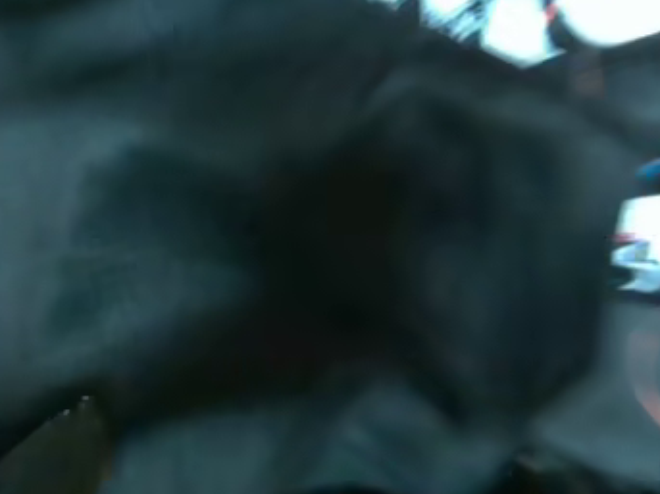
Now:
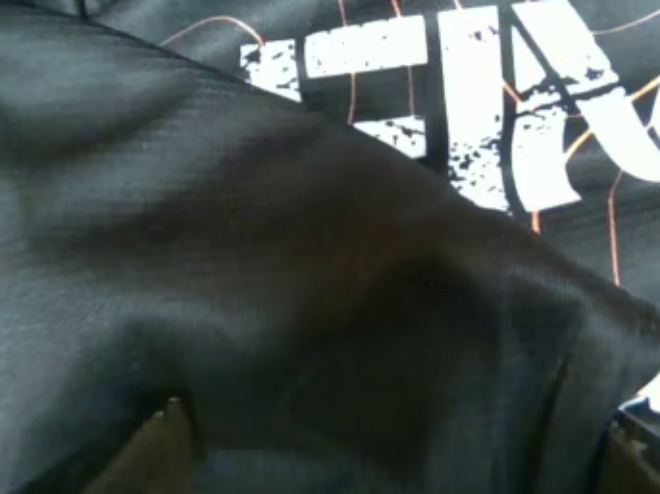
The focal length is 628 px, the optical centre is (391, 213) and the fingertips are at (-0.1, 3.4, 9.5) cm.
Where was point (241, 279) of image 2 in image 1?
[225, 122]
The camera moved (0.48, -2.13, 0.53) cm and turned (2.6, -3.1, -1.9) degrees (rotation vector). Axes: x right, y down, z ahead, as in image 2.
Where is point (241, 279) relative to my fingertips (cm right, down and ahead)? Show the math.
Same point in image 1: (225, 122)
Lens distortion: small
With the camera's turn undone = (225, 122) rotated by (-2.6, 3.1, 1.9) degrees = (264, 147)
Disparity in y = 147 − 279 = -132 px
Pixels from centre = 147 − 213 = -66 px
Depth = (focal length × move down − pixels from centre × move ahead) / disparity = (628 × (-2.13) − (-66) × 0.53) / (-132) = (-1337.64 − (-34.98)) / (-132) = -1302.66 / (-132) = 9.9 cm
Right of the camera = (x − centre x) × depth / focal length = (241 − 391) × 9.9 / 628 = -2.4 cm
Down from the camera = (y − centre y) × depth / focal length = (279 − 213) × 9.9 / 628 = 1.0 cm
From the fingertips = (right, down, depth) − fingertips = (-2.4, 1.0, 9.9) − (-0.1, 3.4, 9.5) = (-2.3, -2.4, 0.4) cm
Is that point where the fingertips would close? no
